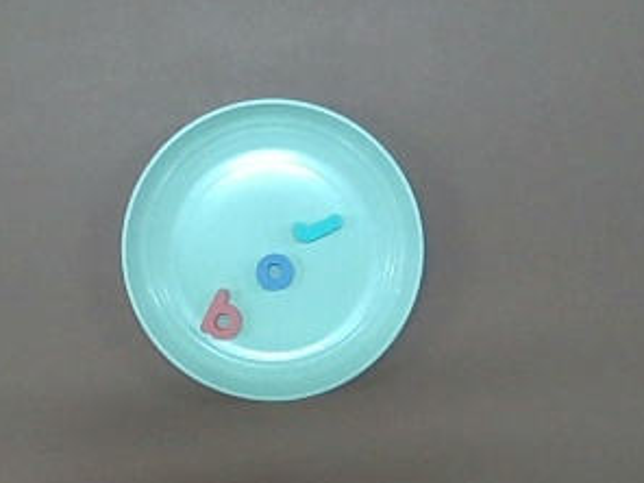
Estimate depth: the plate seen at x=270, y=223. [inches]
Around 22.4 inches.

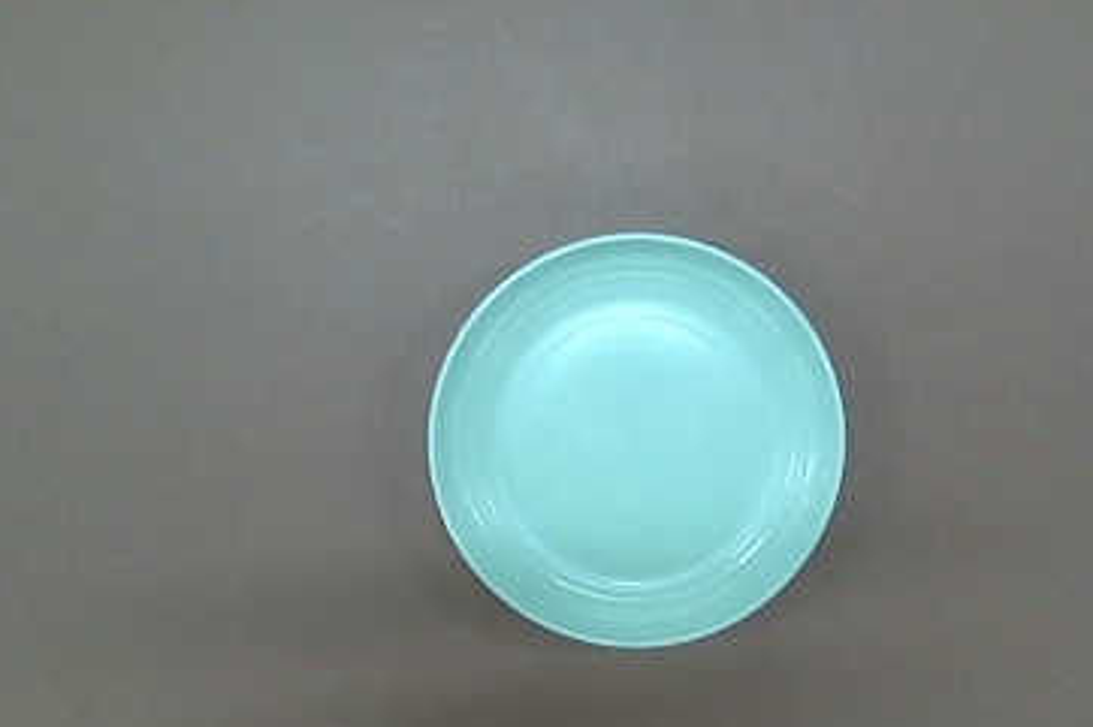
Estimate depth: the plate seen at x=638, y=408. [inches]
Around 22.6 inches.

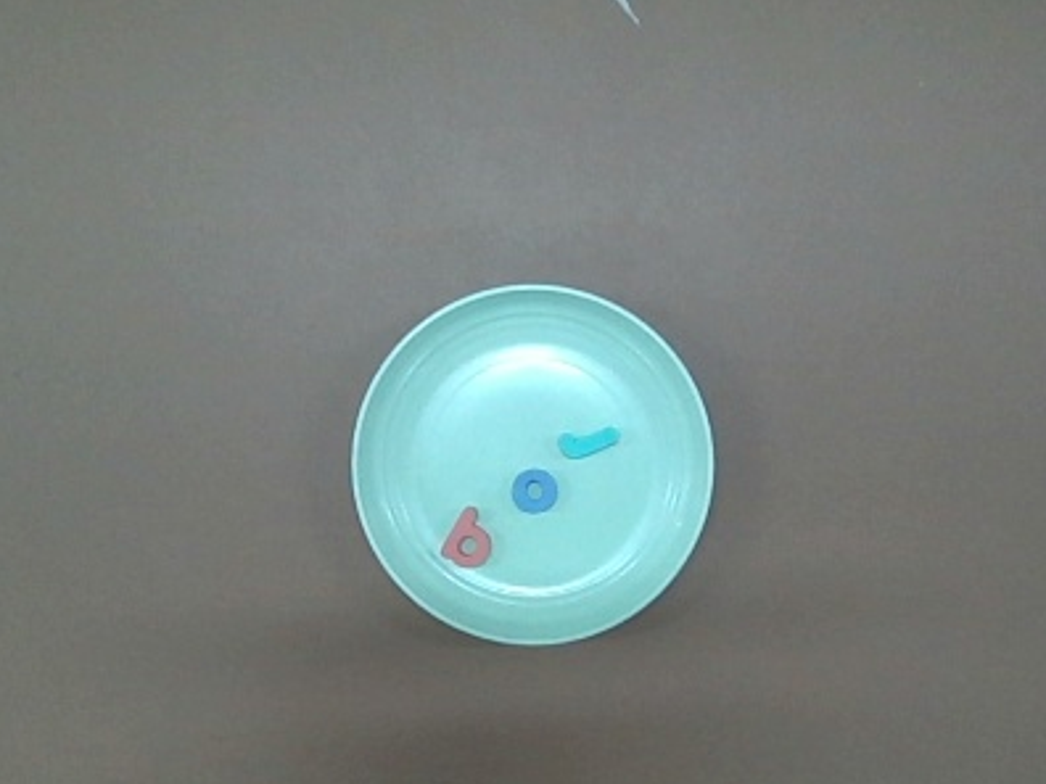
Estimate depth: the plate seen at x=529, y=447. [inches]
Around 22.8 inches.

